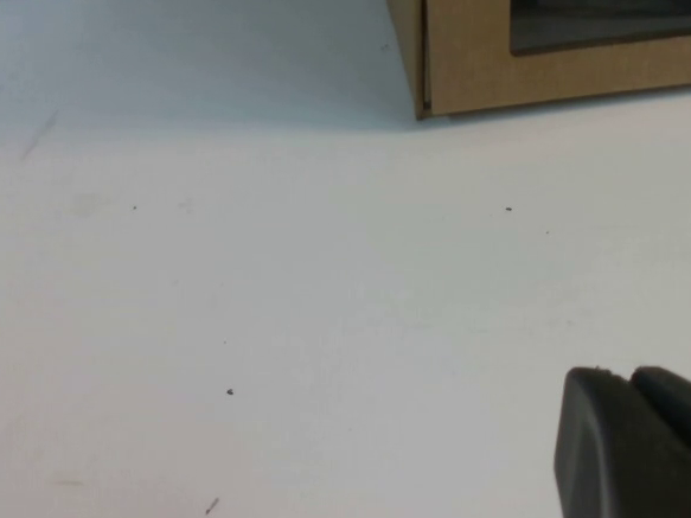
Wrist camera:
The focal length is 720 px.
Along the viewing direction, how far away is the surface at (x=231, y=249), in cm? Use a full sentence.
Along the camera's viewing axis, the surface at (x=231, y=249) is 36.0 cm out.
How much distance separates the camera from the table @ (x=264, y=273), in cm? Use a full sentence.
The camera is separated from the table @ (x=264, y=273) by 34.3 cm.
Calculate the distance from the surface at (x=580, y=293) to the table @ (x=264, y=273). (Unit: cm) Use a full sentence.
The estimated distance from the table @ (x=264, y=273) to the surface at (x=580, y=293) is 14.4 cm.
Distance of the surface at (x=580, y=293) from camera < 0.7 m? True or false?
True
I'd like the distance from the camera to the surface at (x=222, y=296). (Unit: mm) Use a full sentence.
From the viewpoint of this photo, the surface at (x=222, y=296) is 334 mm away.
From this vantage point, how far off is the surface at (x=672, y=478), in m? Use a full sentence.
Relative to the camera, the surface at (x=672, y=478) sits at a depth of 0.082 m.
